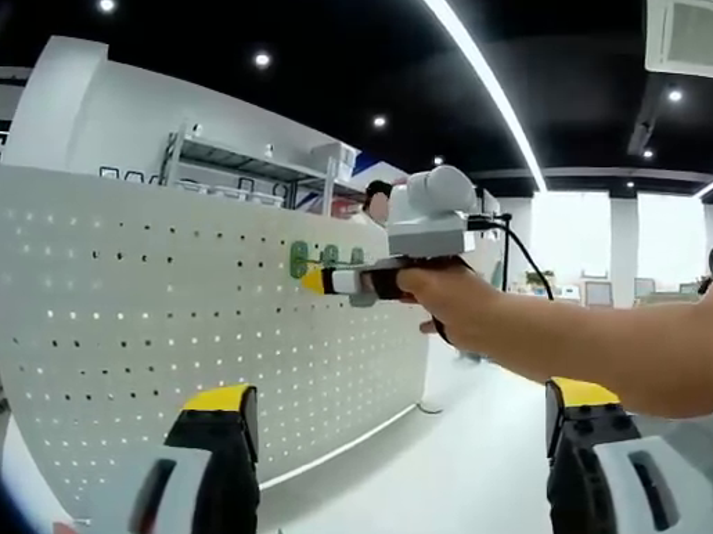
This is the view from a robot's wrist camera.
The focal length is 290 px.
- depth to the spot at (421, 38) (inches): 75
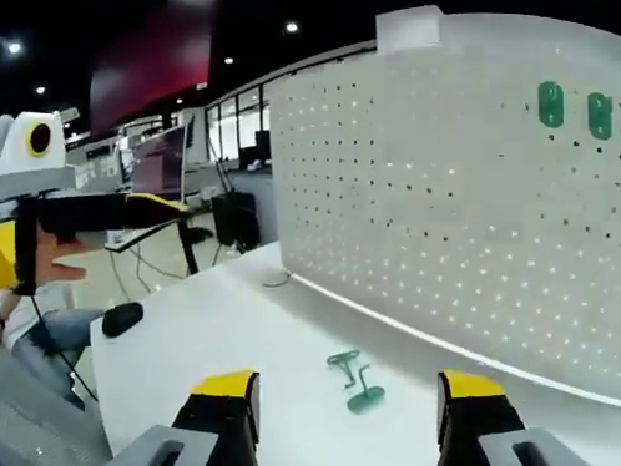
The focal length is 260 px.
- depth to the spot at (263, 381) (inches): 11
